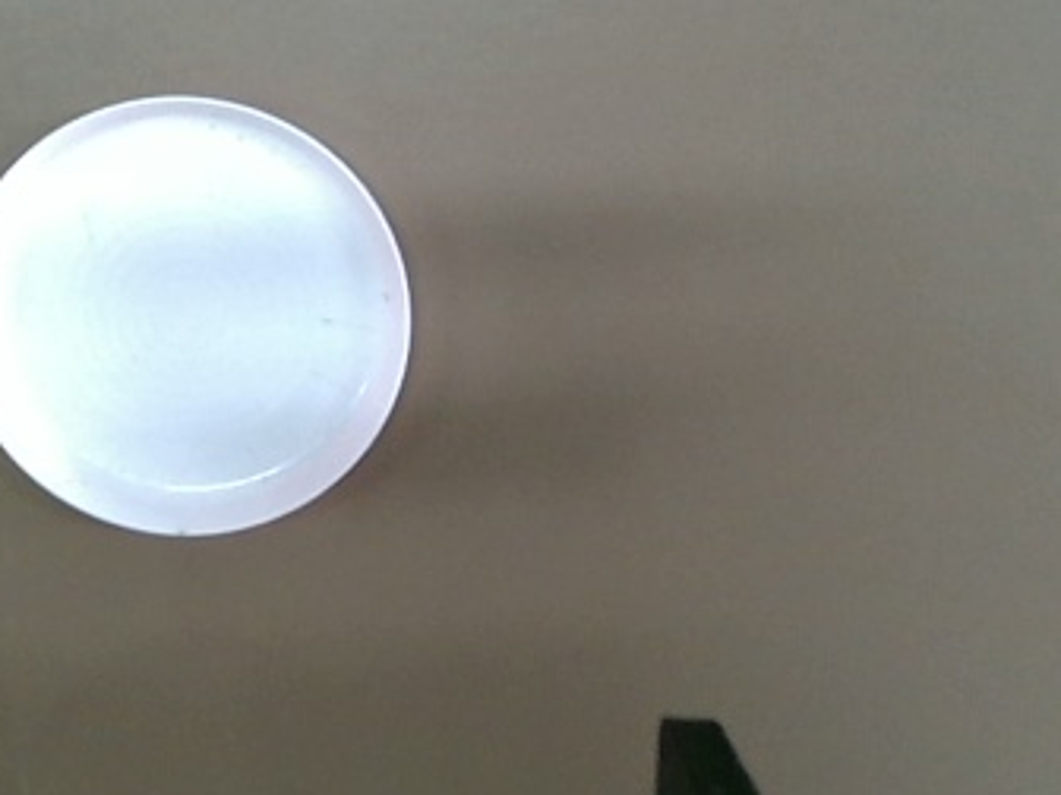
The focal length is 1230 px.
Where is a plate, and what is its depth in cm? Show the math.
Pixel: (181, 288)
Opposite edges: (183, 99), (183, 534)
Apparent size = 534 - 99 = 435 px
Actual size: about 18.4 cm
Distance = focal length * actual size / apparent size = 1230 * 18.4 / 435 = 52.0 cm
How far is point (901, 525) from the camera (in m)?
0.558
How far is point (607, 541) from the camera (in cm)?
55.1
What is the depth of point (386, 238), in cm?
49.8
